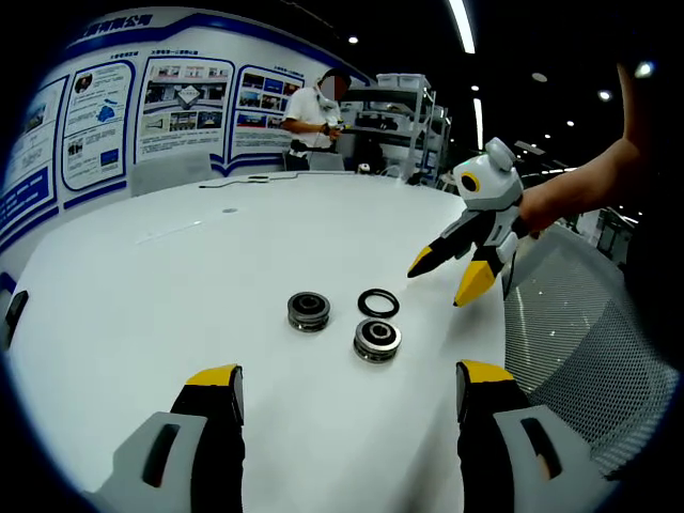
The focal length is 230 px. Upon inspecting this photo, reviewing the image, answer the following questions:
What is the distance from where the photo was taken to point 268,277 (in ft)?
0.908

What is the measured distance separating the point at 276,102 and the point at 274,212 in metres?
2.371

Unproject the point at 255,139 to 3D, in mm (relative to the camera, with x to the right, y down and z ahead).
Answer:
(-1003, -1359, 2100)

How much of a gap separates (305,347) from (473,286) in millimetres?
162

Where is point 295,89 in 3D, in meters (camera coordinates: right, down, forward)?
(-0.624, -2.114, 2.125)

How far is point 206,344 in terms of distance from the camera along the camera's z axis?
16.7cm

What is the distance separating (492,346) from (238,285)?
30.7 cm

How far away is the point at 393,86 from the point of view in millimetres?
2053

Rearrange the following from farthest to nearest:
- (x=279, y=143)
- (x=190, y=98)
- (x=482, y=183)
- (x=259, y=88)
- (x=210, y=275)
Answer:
(x=279, y=143) → (x=259, y=88) → (x=190, y=98) → (x=210, y=275) → (x=482, y=183)

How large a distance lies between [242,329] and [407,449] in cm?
17.5

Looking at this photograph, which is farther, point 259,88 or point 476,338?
point 259,88

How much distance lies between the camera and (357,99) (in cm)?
253.6

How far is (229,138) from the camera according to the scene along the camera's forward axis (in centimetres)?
183.9

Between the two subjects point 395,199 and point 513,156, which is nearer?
point 513,156

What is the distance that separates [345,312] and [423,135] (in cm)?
317.0

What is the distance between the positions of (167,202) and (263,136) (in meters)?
2.066

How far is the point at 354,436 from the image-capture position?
12.1 centimetres

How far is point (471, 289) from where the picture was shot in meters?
0.183

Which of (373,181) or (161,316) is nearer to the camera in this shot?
(161,316)

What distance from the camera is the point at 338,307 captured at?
246 millimetres

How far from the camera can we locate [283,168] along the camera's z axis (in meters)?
2.601

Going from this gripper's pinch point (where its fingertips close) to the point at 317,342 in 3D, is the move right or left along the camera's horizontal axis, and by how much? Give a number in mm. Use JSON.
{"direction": "left", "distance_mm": 30}

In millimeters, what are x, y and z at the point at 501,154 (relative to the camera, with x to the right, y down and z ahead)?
(171, -119, 186)

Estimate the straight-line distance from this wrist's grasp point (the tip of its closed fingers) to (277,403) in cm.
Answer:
7.2

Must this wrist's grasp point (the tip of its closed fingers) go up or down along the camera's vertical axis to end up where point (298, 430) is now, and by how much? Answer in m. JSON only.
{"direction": "down", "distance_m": 0.055}

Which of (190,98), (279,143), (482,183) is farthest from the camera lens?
(279,143)

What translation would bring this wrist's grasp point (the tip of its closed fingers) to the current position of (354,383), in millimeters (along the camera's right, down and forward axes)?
(3, 38, 47)
